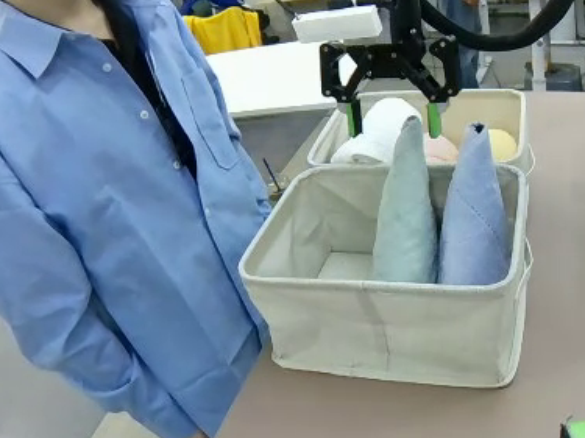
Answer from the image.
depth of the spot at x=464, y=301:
48.1 cm
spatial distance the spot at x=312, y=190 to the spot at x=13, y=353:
212.6 cm
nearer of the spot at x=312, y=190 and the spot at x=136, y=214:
the spot at x=136, y=214
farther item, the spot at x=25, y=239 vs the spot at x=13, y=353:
the spot at x=13, y=353
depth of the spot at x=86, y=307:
54.2 cm
